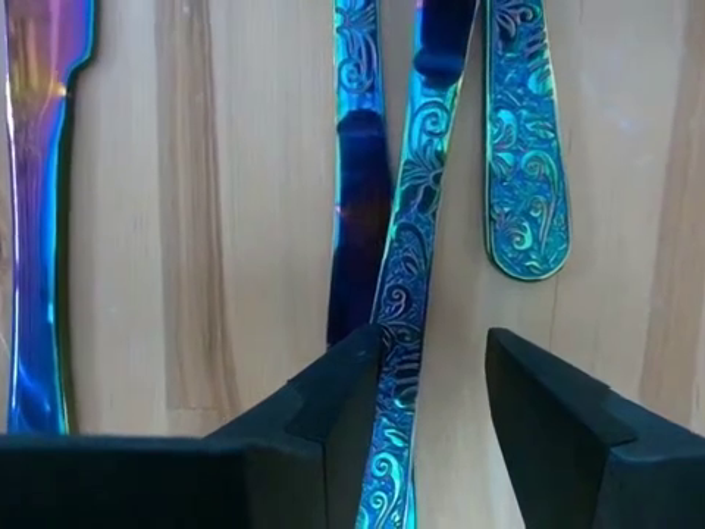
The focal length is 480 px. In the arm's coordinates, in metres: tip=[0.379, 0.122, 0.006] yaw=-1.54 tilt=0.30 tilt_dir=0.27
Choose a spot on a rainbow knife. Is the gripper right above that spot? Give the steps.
Rainbow knife: at (50, 24)
Going straight down, the gripper lands at: (432, 352)
Error right in the picture ~ -0.085 m
Error up in the picture ~ 0.075 m
Picture right, in the arm's axes = (cos(yaw), sin(yaw)) = (cos(-1.54), sin(-1.54)) = (0.031, -1.000)
Picture up, in the arm's axes = (-sin(yaw), cos(yaw)) = (1.000, 0.031)
Move = error right * picture right + error up * picture up = -0.085 * (0.031, -1.000) + 0.075 * (1.000, 0.031) = (0.072, 0.087) m
New position = tip + move = (0.379, 0.122) + (0.072, 0.087) = (0.451, 0.209) m
Distance to move = sqrt(0.072**2 + 0.087**2) = 0.113 m
Lined up (within 0.02 m)? 0.113 >= 0.02, so no
